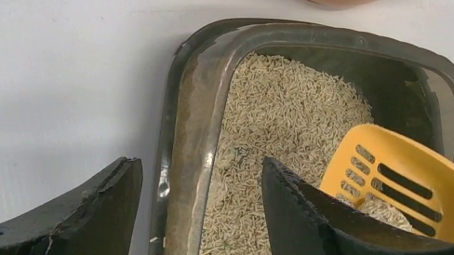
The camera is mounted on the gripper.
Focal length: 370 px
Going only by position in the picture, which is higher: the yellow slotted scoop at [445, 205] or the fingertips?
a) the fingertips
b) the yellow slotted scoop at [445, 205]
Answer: a) the fingertips
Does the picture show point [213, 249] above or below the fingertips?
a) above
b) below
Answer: b) below
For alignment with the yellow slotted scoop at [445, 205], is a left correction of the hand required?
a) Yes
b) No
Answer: b) No
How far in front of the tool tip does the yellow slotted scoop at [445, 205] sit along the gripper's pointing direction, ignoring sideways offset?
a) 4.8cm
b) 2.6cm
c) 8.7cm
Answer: b) 2.6cm
